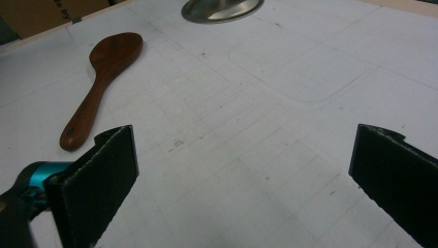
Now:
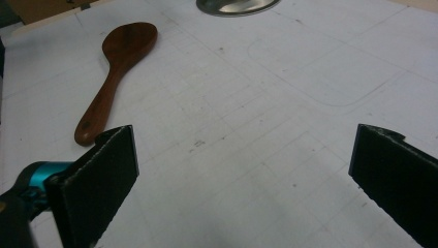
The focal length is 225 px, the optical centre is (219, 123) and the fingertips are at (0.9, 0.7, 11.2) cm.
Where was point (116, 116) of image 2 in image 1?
[101, 121]
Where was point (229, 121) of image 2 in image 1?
[208, 121]
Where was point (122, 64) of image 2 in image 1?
[108, 72]
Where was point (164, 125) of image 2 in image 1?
[146, 128]
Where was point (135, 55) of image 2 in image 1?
[120, 63]
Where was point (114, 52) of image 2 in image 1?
[100, 61]
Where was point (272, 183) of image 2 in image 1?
[245, 177]
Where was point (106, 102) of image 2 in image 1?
[91, 109]
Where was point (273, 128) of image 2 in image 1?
[249, 126]
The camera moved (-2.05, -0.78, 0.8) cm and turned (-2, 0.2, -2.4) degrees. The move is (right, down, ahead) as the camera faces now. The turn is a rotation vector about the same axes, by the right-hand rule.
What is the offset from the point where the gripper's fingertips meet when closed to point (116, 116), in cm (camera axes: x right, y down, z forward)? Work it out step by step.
Match in image 1: (101, 121)
Lens distortion: small
With the camera's turn undone = (101, 121) rotated by (2, -0.2, 2.4) degrees = (100, 108)
Disparity in x = 100 - 116 = -16 px
Pixels from centre = 100 - 219 = -119 px
Depth = (focal length * move right - pixels from centre * move ahead) / disparity = (225 * (-2.05) - (-119) * 0.8) / (-16) = (-461.25 - (-95.2)) / (-16) = -366.05 / (-16) = 22.9 cm
Right of the camera = (x - centre x) * depth / focal length = (116 - 219) * 22.9 / 225 = -10.5 cm
Down from the camera = (y - centre y) * depth / focal length = (116 - 123) * 22.9 / 225 = -0.7 cm
Offset = (right, down, depth) - fingertips = (-10.5, -0.7, 22.9) - (0.9, 0.7, 11.2) = (-11.4, -1.4, 11.7) cm
Between the fingers? no
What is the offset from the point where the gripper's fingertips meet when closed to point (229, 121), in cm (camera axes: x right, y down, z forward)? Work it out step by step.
Match in image 1: (208, 121)
Lens distortion: small
With the camera's turn undone = (208, 121) rotated by (2, -0.2, 2.4) degrees = (207, 113)
Disparity in x = 207 - 229 = -22 px
Pixels from centre = 207 - 219 = -12 px
Depth = (focal length * move right - pixels from centre * move ahead) / disparity = (225 * (-2.05) - (-12) * 0.8) / (-22) = (-461.25 - (-9.6)) / (-22) = -451.65 / (-22) = 20.5 cm
Right of the camera = (x - centre x) * depth / focal length = (229 - 219) * 20.5 / 225 = 0.9 cm
Down from the camera = (y - centre y) * depth / focal length = (121 - 123) * 20.5 / 225 = -0.2 cm
Offset = (right, down, depth) - fingertips = (0.9, -0.2, 20.5) - (0.9, 0.7, 11.2) = (0.0, -0.9, 9.3) cm
Between the fingers? no
